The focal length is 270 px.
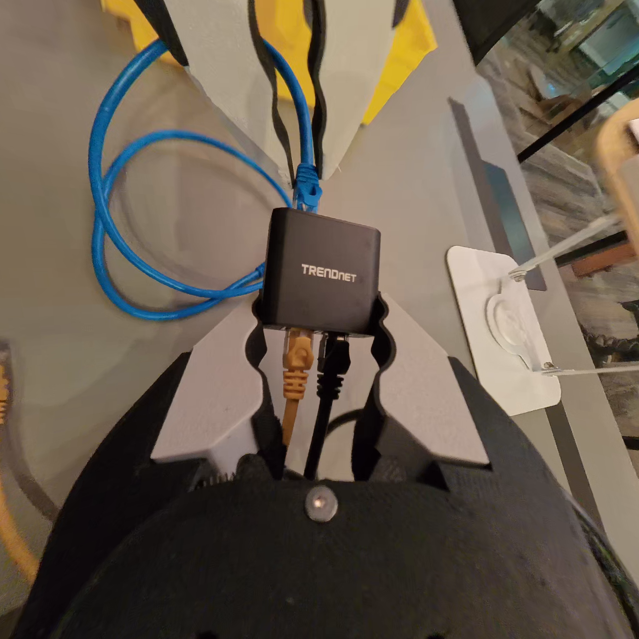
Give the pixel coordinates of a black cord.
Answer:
[333,373]

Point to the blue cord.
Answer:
[100,207]

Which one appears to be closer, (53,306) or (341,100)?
(341,100)

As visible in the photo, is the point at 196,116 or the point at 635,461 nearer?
the point at 196,116

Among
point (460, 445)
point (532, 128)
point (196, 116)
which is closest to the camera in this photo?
point (460, 445)

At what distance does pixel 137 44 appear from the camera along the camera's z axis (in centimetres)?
23.9

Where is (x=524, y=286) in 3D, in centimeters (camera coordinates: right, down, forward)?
(32.1, -5.1, 42.0)

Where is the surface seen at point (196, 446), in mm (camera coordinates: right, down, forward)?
(-29, 30, 63)

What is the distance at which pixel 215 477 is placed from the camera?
65 millimetres

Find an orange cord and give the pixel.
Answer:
(295,366)

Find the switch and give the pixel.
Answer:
[321,249]

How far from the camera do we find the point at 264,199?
263mm

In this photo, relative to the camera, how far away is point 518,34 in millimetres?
3427

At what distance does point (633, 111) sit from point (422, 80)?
34.9cm

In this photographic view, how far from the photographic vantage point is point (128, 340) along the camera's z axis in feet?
0.600

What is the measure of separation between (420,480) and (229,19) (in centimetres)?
13.4

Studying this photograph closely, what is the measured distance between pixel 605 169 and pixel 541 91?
4221 mm

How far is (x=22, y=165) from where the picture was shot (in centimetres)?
18.4

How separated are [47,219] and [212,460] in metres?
0.224

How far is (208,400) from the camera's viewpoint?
0.074 metres

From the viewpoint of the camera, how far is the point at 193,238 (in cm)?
22.2
